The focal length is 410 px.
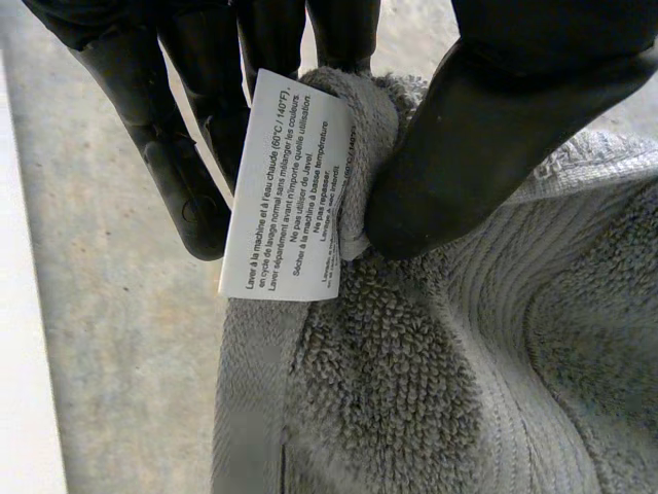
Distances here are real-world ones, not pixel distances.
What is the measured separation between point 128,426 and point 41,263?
11.29 inches

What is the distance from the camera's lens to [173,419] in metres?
0.62

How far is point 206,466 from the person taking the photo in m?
0.61

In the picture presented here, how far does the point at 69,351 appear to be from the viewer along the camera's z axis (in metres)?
0.61

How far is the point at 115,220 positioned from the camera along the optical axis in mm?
648

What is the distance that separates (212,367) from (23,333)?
285 mm

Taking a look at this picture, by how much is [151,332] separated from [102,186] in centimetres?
25.2

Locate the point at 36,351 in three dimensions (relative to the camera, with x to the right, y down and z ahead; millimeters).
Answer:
(-442, 152, 603)

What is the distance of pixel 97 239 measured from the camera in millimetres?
641

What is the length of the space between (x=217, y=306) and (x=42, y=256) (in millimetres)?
283

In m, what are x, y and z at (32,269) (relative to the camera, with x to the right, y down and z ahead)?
(-0.463, 0.029, 0.623)

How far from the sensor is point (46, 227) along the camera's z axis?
2.087 feet

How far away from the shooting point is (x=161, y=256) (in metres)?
0.65

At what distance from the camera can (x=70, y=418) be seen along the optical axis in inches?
23.48

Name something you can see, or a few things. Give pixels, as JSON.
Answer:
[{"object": "white care label", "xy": [293, 189]}]
